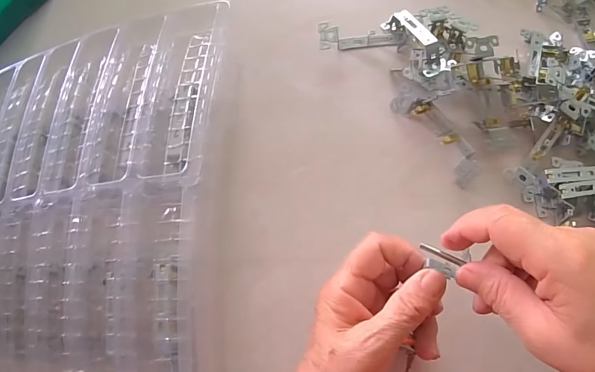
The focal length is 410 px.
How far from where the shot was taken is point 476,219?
0.680 ft

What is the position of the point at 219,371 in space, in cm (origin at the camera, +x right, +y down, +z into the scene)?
(-7.5, 15.5, 32.5)

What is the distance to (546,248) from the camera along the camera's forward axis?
16.7 cm

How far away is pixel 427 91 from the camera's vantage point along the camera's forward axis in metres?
0.354

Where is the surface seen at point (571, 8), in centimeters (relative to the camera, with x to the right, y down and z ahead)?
(31.4, -24.2, 38.5)

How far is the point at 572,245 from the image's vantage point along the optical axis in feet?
0.524

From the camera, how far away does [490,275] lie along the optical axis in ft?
0.672

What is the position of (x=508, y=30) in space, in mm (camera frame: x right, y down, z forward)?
(223, -188, 392)

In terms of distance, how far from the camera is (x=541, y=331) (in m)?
0.165

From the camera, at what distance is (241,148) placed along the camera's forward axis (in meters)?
0.390

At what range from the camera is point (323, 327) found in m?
0.250

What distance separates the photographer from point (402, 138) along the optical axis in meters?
0.362
